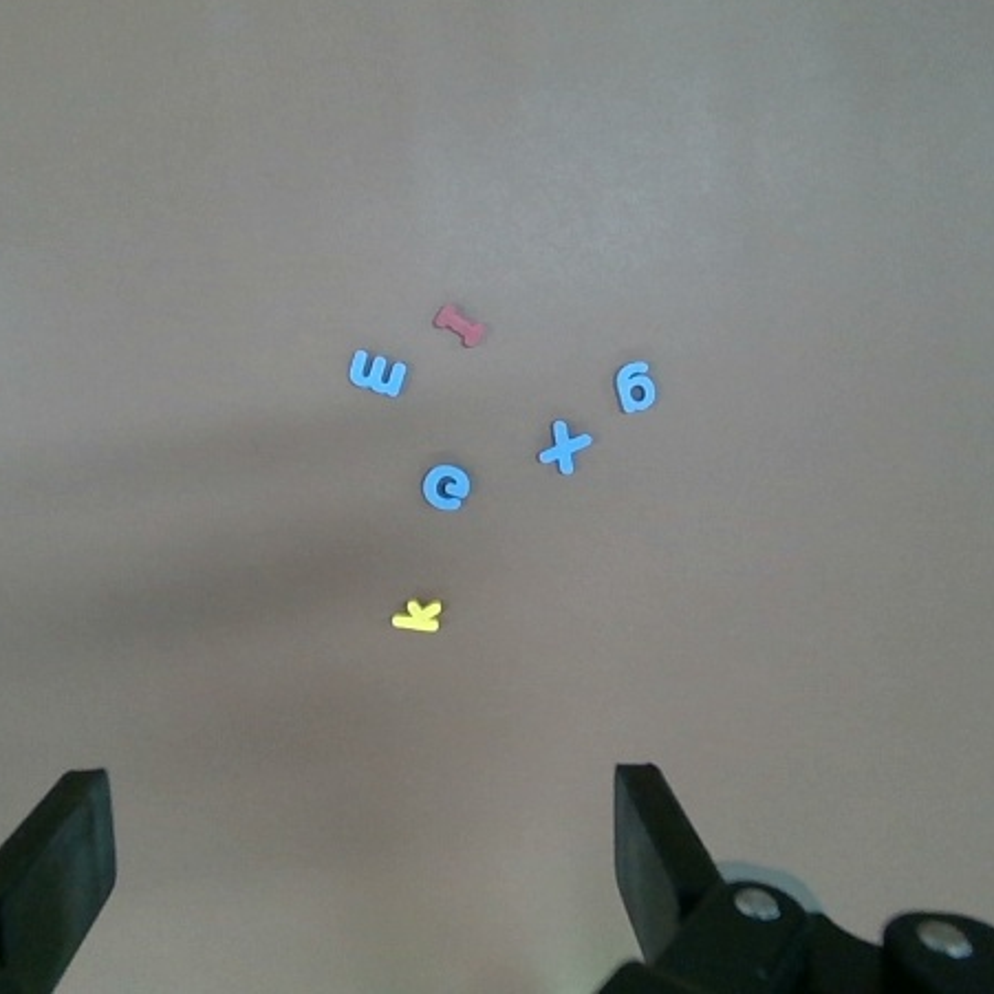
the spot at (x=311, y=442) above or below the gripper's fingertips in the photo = above
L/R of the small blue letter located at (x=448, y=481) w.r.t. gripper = right
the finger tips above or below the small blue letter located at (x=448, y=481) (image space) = below
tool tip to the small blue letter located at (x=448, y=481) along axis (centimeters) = 43.8
